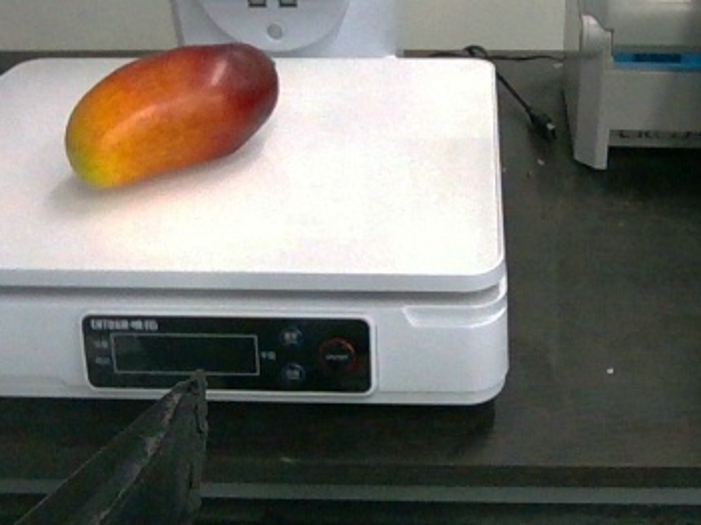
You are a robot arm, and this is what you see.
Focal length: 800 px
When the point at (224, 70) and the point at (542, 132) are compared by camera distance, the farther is the point at (542, 132).
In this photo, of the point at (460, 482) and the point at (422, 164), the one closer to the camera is the point at (460, 482).
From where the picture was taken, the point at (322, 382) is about 14.7 in away.
